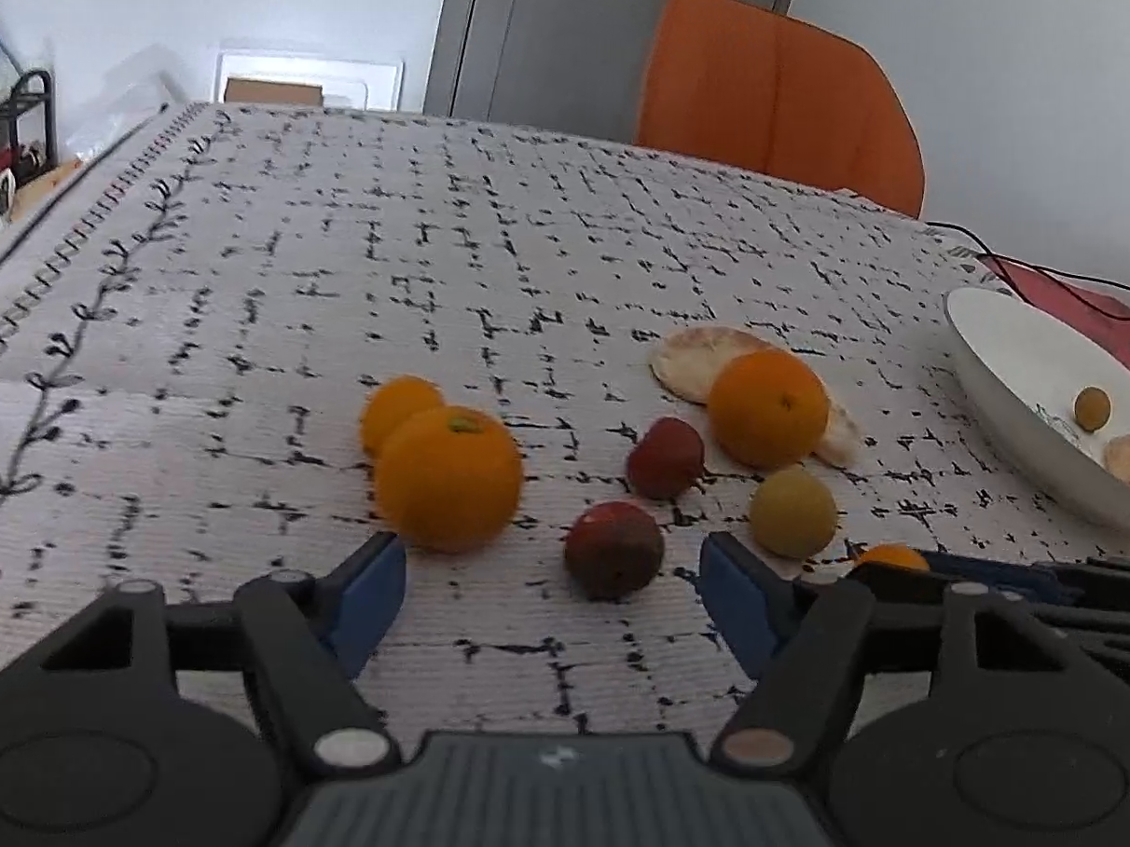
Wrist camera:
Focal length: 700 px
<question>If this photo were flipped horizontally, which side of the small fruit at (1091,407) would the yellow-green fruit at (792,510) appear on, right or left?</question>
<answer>Right.</answer>
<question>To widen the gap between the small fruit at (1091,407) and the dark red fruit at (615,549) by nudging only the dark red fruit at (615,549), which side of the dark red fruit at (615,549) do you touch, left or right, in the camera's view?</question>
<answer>Right.</answer>
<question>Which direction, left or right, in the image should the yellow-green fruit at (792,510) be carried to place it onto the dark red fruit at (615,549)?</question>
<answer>Left.</answer>
